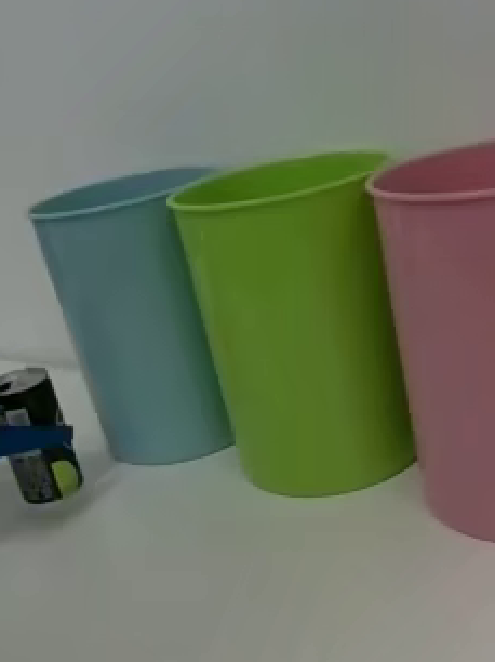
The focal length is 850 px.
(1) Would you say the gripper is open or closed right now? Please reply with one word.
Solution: Closed
(2) how far away is the can at (29,403) from the camera in this shot
Measure in centimetres.
Solution: About 65.2 cm.
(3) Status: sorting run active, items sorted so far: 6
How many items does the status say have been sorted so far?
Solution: The status says 6 items have been sorted so far.
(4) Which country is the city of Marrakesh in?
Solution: Morocco
(5) distance camera point (385,355)
Measure in centimetres.
Solution: About 56.4 cm.
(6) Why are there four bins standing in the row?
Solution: Only three bins are visible.
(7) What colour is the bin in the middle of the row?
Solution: The middle bin is bright lime green.
(8) Assess if point (452,11) is at a larger distance from the camera than point (85,256). Reply YES or NO.
Solution: NO.
